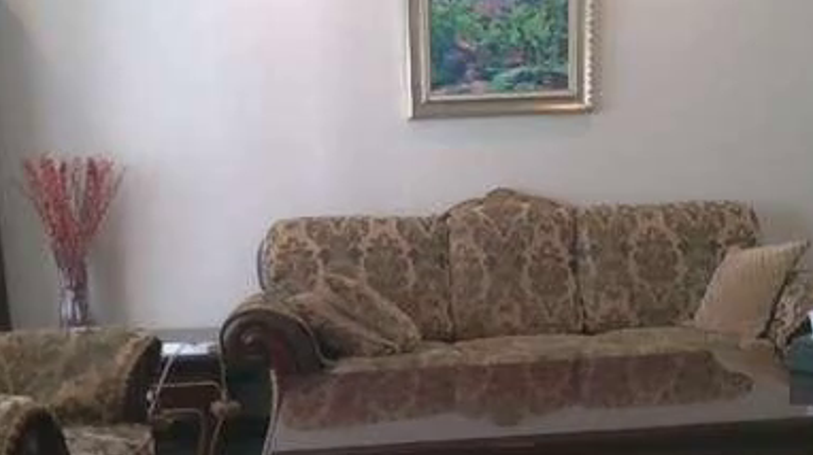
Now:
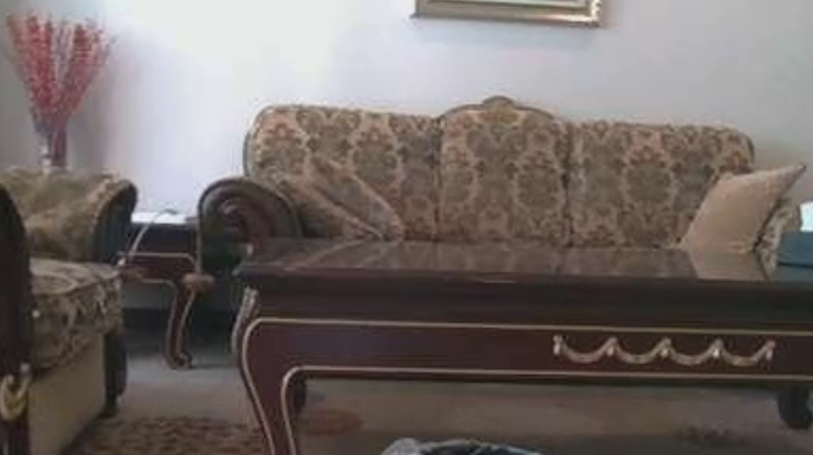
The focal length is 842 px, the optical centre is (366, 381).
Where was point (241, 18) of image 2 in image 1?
[245, 136]
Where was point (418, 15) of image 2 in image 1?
[415, 119]
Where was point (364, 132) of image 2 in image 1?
[374, 239]
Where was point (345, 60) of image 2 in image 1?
[349, 167]
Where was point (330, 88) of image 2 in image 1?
[337, 194]
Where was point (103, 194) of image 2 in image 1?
[130, 355]
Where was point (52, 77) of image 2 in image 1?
[68, 213]
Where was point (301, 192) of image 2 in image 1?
[317, 313]
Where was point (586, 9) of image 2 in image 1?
[579, 97]
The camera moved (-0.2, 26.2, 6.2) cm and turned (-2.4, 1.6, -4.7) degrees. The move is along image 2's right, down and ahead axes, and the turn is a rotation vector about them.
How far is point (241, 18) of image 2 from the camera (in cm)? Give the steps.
Same point in image 1: (245, 136)
Lens distortion: small
Corrected for the turn = (245, 136) rotated by (2.4, -1.6, 4.7) degrees = (241, 86)
Parallax in y = 86 - 18 = 68 px
Pixels from centre = 86 - 381 = -295 px
Depth = (focal length · move down - pixels from centre · move ahead) / parallax = (842 · 26.2 - (-295) · 6.2) / 68 = (22060.4 - (-1829)) / 68 = 23889.4 / 68 = 351.3 cm
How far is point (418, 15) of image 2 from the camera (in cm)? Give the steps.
Same point in image 1: (415, 119)
Lens distortion: small
Corrected for the turn = (415, 119) rotated by (2.4, -1.6, 4.7) degrees = (415, 84)
Parallax in y = 84 - 15 = 69 px
Pixels from centre = 84 - 381 = -297 px
Depth = (focal length · move down - pixels from centre · move ahead) / parallax = (842 · 26.2 - (-297) · 6.2) / 69 = (22060.4 - (-1841.4)) / 69 = 23901.8 / 69 = 346.4 cm
